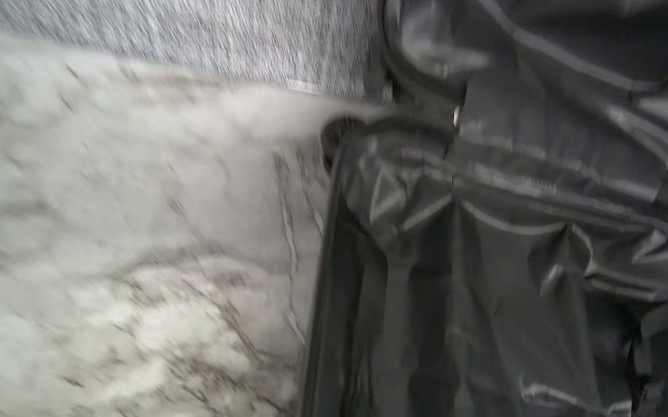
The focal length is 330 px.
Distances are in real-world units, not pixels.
The distance of the spot at pixel [30, 252] from the spot at pixel [552, 127] is about 414 millimeters.
The depth of the spot at pixel [296, 157] is 351 millimeters.
The Euclidean distance from the spot at pixel [276, 167] to the spot at pixel [88, 285] measures 170 millimeters.
The estimated depth of the spot at pixel [665, 401] from the camera is 280 millimeters.
